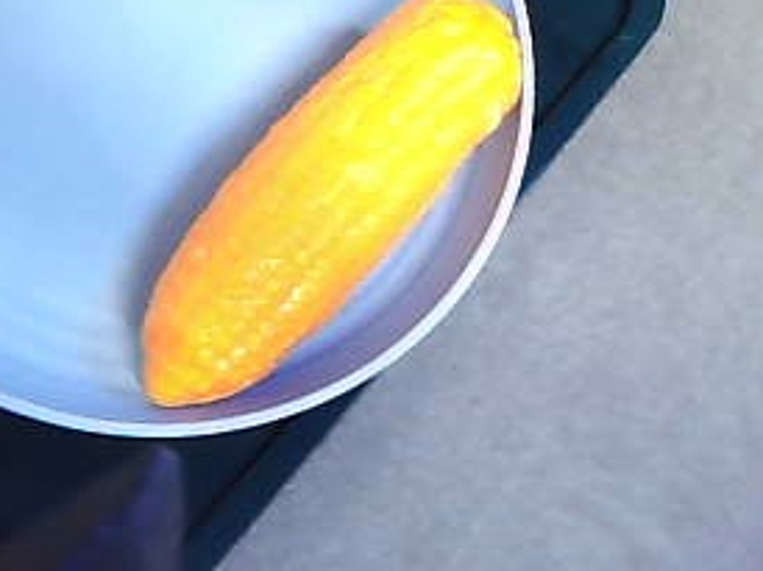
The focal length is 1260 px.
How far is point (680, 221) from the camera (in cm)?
40.7
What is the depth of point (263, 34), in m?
0.39
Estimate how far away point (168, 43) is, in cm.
38.2
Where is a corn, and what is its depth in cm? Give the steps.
Location: (346, 171)
Opposite edges: (149, 391), (495, 6)
Span in pixels = √((495 − 149)² + (391 − 6)²) = 518 px
Actual span ≈ 14.2 cm
Depth = focal length × actual span / span in pixels = 1260 × 14.2 / 518 = 34.5 cm
